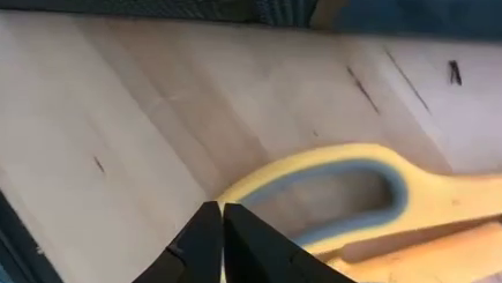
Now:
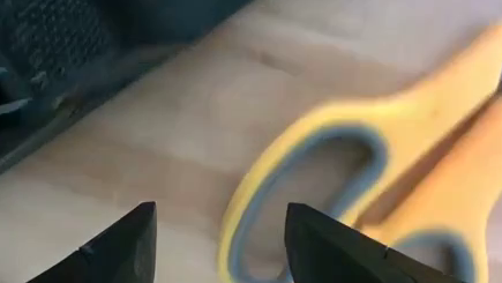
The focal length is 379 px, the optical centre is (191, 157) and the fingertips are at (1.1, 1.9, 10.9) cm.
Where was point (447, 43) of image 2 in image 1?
[491, 161]
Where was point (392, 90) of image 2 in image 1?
[433, 169]
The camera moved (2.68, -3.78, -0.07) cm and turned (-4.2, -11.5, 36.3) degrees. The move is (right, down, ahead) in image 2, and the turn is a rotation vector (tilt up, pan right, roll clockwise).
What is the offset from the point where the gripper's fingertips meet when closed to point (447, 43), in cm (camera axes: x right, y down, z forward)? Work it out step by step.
Same point in image 1: (491, 161)
Lens distortion: small
Corrected for the turn = (491, 161) rotated by (4.2, 11.5, -36.3) degrees = (561, -113)
Shift in y = -113 - 43 = -156 px
Pixels from centre = -113 - 157 = -270 px
Depth = (focal length * move down - pixels from centre * move ahead) / shift = (379 * (-3.78) - (-270) * (-0.07)) / (-156) = (-1432.62 - 18.9) / (-156) = -1451.52 / (-156) = 9.3 cm
Right of the camera = (x - centre x) * depth / focal length = (447 - 191) * 9.3 / 379 = 6.3 cm
Down from the camera = (y - centre y) * depth / focal length = (43 - 157) * 9.3 / 379 = -2.8 cm
From the fingertips = (right, down, depth) - fingertips = (6.3, -2.8, 9.3) - (1.1, 1.9, 10.9) = (5.2, -4.7, -1.6) cm
Would closing now pinch that exact spot? no
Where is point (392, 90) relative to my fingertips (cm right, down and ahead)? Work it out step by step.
Same point in image 1: (433, 169)
Lens distortion: small
Corrected for the turn = (433, 169) rotated by (4.2, 11.5, -36.3) degrees = (498, -56)
Shift in y = -56 - 90 = -146 px
Pixels from centre = -56 - 157 = -213 px
Depth = (focal length * move down - pixels from centre * move ahead) / shift = (379 * (-3.78) - (-213) * (-0.07)) / (-146) = (-1432.62 - 14.91) / (-146) = -1447.53 / (-146) = 9.9 cm
Right of the camera = (x - centre x) * depth / focal length = (392 - 191) * 9.9 / 379 = 5.3 cm
Down from the camera = (y - centre y) * depth / focal length = (90 - 157) * 9.9 / 379 = -1.8 cm
From the fingertips = (right, down, depth) - fingertips = (5.3, -1.8, 9.9) - (1.1, 1.9, 10.9) = (4.2, -3.7, -1.0) cm
Would closing now pinch that exact spot? no
